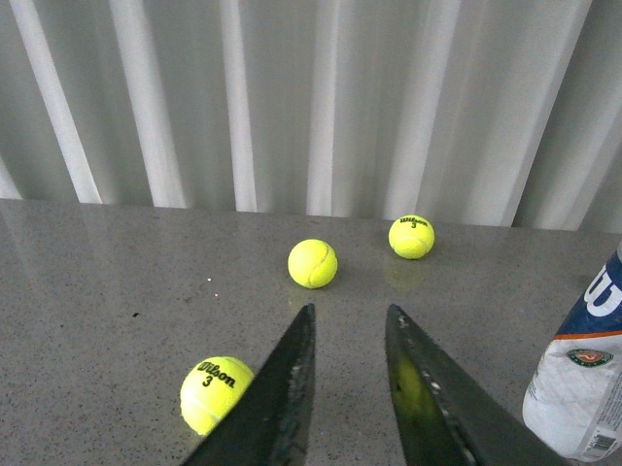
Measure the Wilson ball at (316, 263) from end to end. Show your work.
True size ≈ 6.6 cm
Edges: (288, 263), (337, 263)
Size in the image = 337 - 288 = 49 px
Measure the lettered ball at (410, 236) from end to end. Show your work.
True size ≈ 6.7 cm
Edges: (389, 236), (433, 236)
Size in the image = 433 - 389 = 44 px
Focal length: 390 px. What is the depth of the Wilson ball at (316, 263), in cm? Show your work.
Depth = focal length * true size / size in the image = 390 * 6.6 / 49 = 52.5 cm
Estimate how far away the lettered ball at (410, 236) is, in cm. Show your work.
Depth = focal length * true size / size in the image = 390 * 6.7 / 44 = 59.4 cm
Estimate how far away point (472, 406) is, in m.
0.065
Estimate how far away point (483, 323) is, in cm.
49.3
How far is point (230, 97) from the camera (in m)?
0.605
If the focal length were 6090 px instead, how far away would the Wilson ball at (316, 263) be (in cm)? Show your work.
Depth = focal length * true size / size in the image = 6090 * 6.6 / 49 = 820.3 cm
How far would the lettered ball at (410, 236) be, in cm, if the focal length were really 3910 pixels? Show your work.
Depth = focal length * true size / size in the image = 3910 * 6.7 / 44 = 595.4 cm
